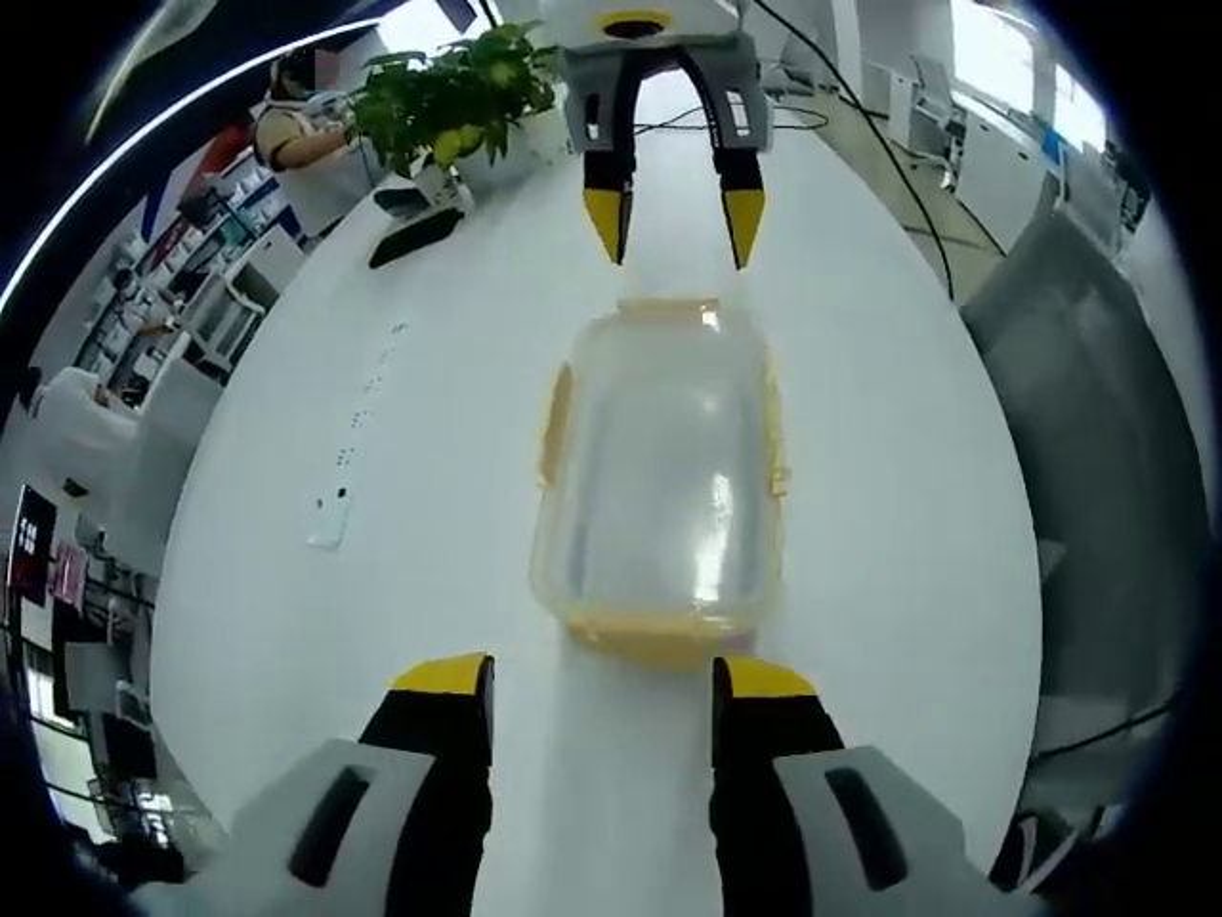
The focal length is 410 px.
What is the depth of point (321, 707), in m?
0.23
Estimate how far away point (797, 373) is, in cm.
26.6
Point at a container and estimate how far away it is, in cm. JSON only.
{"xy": [655, 562], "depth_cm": 23.4}
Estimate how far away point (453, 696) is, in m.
0.08
